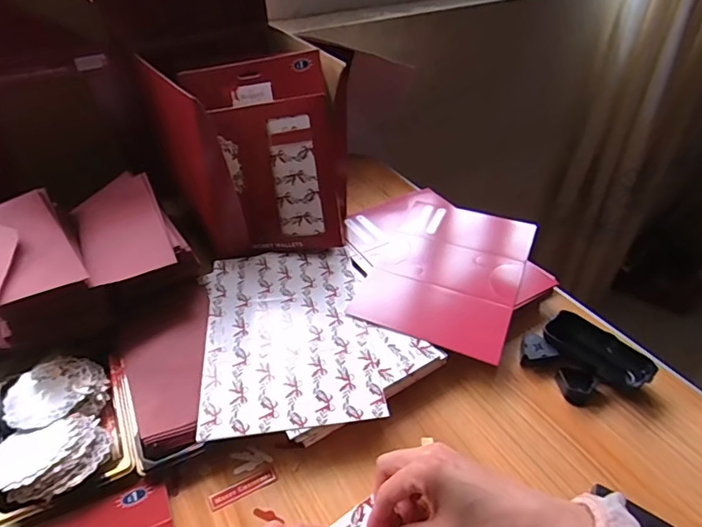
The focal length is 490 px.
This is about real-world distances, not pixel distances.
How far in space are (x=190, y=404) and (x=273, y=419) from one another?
87mm

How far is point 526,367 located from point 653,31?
40.19 inches

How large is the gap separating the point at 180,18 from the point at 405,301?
50.4 cm

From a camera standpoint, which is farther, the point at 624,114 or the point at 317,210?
the point at 624,114

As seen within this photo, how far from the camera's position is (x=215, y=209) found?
58.7cm

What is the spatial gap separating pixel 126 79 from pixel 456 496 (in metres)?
0.68

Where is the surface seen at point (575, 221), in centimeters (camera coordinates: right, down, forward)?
(70.2, -13.0, 151.6)

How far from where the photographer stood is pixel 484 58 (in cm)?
130.6

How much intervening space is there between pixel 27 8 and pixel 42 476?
51.4cm

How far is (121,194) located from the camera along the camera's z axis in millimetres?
621

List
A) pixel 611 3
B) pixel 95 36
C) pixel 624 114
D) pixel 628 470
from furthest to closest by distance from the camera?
pixel 624 114
pixel 611 3
pixel 95 36
pixel 628 470

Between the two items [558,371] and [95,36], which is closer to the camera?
[558,371]

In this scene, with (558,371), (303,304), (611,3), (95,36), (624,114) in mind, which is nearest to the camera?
(558,371)

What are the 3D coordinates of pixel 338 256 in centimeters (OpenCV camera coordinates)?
(-1.6, -0.9, 63.3)

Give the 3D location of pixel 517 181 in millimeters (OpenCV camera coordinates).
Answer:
(512, -253, 1490)

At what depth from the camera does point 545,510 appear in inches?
13.01

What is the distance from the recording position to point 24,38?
0.58m

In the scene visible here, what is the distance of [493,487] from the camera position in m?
0.34

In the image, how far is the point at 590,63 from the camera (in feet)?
4.00

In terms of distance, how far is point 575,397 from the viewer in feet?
1.61

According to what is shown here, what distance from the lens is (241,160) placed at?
61.6 centimetres

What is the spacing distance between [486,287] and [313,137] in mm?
274

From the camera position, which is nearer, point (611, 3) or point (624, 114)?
point (611, 3)
